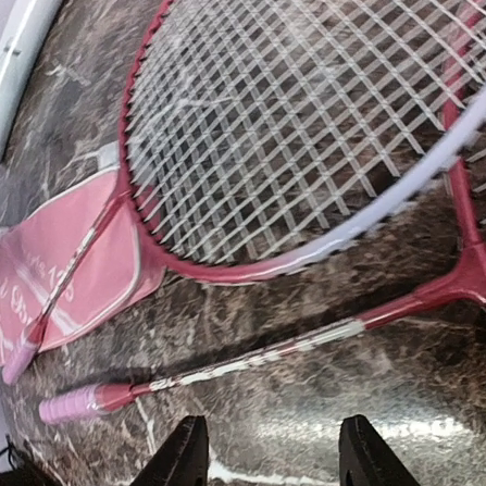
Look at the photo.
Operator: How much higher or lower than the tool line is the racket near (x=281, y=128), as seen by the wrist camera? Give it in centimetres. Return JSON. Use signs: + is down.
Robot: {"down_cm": -6}
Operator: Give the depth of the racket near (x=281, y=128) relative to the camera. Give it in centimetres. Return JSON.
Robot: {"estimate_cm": 16}
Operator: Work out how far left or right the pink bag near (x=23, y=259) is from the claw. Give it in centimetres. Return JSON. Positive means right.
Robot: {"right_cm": -27}
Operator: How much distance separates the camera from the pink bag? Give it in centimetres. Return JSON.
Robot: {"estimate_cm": 34}
